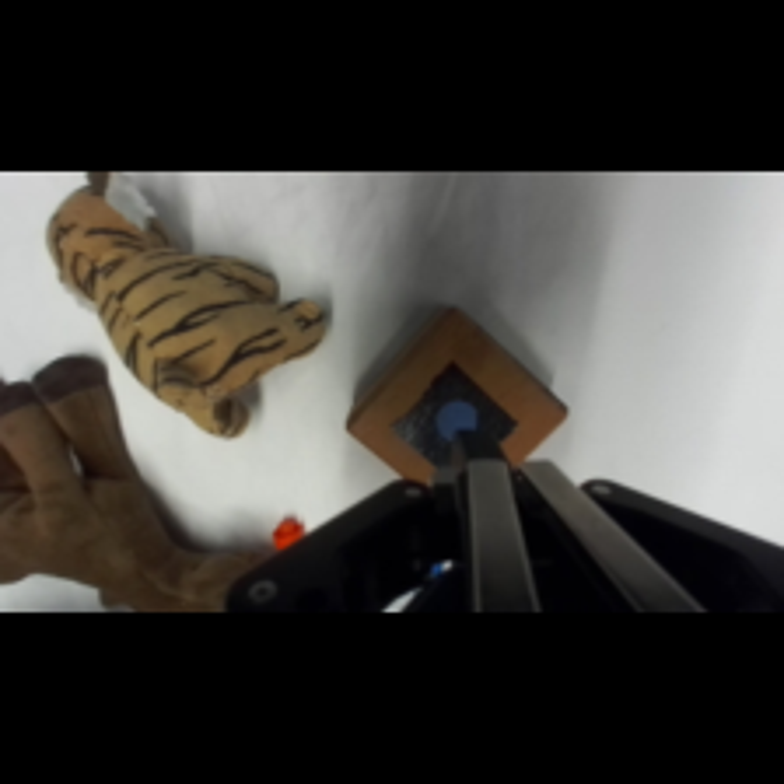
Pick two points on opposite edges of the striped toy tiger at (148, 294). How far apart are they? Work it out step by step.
Physical size ≈ 12.1 cm
Endpoints: (47, 230), (269, 371)
Size in the image = √((269 - 47)² + (371 - 230)²) = 263 px
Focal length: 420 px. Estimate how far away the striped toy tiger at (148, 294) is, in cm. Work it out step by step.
Distance from the camera = focal length · physical size / size in the image = 420 · 12.1 / 263 = 19.3 cm
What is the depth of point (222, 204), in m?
0.238
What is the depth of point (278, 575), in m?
0.085
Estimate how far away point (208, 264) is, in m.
0.200
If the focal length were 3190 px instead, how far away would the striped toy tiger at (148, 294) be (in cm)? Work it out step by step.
Distance from the camera = focal length · physical size / size in the image = 3190 · 12.1 / 263 = 146.8 cm
